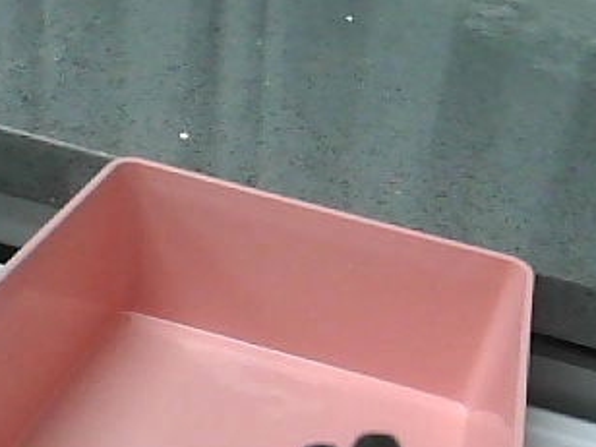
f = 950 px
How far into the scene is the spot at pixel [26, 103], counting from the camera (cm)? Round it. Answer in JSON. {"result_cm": 60}
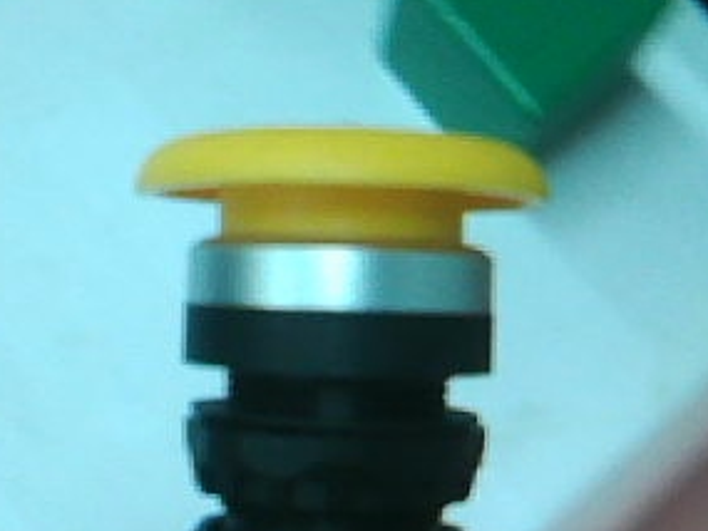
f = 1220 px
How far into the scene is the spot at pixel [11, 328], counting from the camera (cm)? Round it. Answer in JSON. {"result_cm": 31}
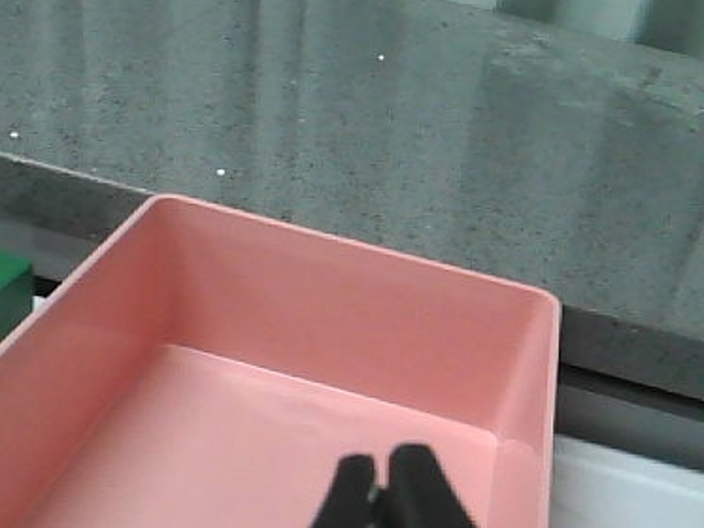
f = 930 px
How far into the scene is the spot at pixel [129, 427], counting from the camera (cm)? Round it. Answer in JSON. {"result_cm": 51}
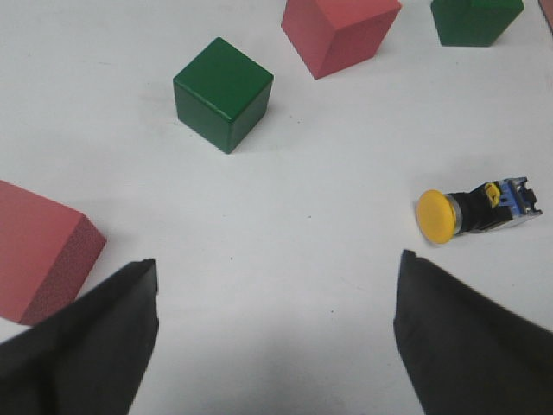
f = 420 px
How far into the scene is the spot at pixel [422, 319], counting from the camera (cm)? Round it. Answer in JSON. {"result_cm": 10}
